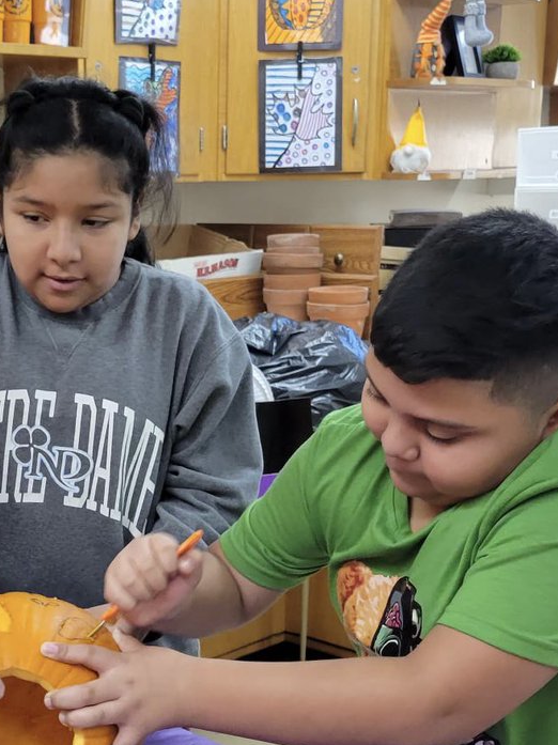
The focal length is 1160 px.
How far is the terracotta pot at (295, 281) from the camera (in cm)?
368.8
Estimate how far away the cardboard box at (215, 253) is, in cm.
365.4
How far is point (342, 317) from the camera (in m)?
3.65
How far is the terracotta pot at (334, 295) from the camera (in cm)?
367.2
